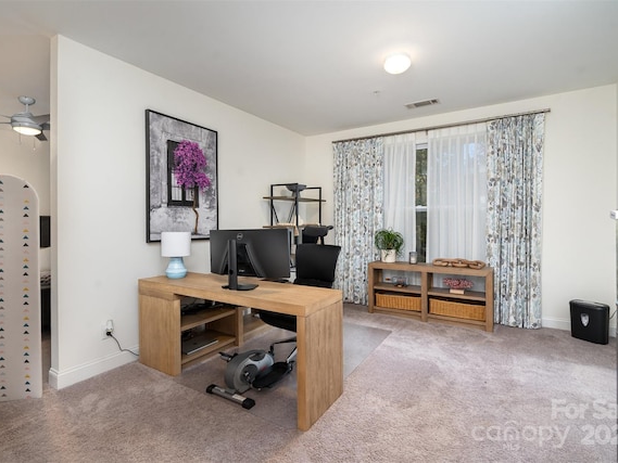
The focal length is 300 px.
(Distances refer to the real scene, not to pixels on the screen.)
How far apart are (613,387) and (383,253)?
8.20 feet

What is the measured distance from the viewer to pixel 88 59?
248 centimetres

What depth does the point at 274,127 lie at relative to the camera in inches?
176

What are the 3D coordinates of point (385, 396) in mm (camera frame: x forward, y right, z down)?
(2165, 548, 1184)

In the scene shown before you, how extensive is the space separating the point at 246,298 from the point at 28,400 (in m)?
1.69

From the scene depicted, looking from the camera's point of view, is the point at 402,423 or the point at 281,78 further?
the point at 281,78

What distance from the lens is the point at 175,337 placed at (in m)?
2.48

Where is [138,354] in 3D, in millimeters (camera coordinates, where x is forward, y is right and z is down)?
(2834, -1566, 1130)

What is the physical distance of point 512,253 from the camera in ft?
11.6

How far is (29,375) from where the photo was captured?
2201 millimetres

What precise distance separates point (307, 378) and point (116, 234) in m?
2.05

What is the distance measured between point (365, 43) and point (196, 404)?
2950 millimetres

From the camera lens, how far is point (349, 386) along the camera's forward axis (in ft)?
7.55

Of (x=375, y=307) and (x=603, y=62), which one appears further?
(x=375, y=307)

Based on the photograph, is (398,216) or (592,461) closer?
(592,461)

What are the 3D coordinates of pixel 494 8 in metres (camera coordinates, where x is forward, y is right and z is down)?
(1.98, 1.23, -1.48)

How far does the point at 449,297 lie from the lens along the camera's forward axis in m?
3.79

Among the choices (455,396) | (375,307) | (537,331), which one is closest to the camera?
(455,396)

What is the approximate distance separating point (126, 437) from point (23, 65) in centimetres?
323

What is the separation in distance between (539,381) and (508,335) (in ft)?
3.41

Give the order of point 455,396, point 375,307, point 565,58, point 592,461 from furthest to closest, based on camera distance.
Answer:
point 375,307 > point 565,58 > point 455,396 > point 592,461

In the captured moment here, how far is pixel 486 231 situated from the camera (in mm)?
3736

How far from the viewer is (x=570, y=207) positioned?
3347 mm
